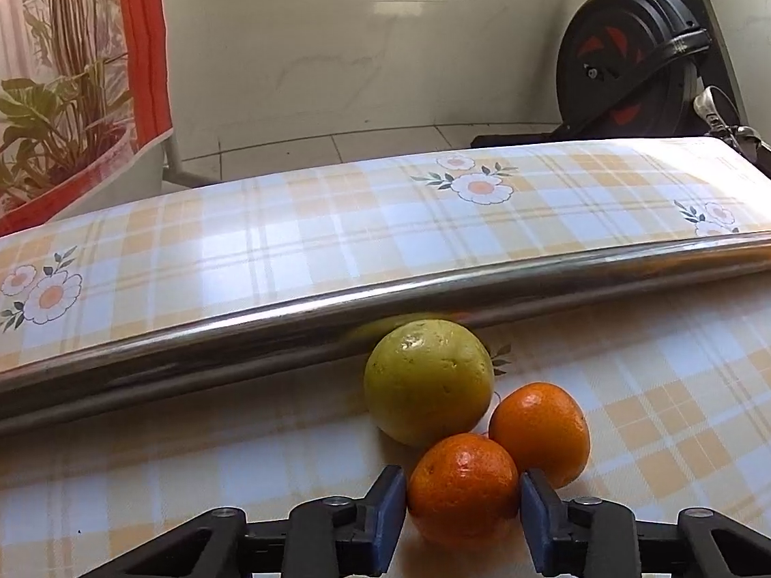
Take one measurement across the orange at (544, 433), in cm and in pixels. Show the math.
Physical size ≈ 3.7 cm
Edge pixels: (510, 394), (580, 473)
Size in the image = √((580 − 510)² + (473 − 394)²) = 106 px
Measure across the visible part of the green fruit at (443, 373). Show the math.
Physical size ≈ 4.6 cm
Edge pixels: (366, 404), (489, 355)
Size in the image = √((489 − 366)² + (404 − 355)²) = 132 px
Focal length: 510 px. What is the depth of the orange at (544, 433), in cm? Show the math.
Depth = focal length × physical size ÷ size in the image = 510 × 3.7 ÷ 106 = 17.8 cm
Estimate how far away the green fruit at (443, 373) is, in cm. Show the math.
Depth = focal length × physical size ÷ size in the image = 510 × 4.6 ÷ 132 = 17.8 cm
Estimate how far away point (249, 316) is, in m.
0.182
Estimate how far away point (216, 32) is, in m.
0.863
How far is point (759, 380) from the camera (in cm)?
23.8
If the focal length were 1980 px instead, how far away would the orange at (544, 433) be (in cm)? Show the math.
Depth = focal length × physical size ÷ size in the image = 1980 × 3.7 ÷ 106 = 69.1 cm
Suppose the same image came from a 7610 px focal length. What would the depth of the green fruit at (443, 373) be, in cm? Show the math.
Depth = focal length × physical size ÷ size in the image = 7610 × 4.6 ÷ 132 = 265.2 cm
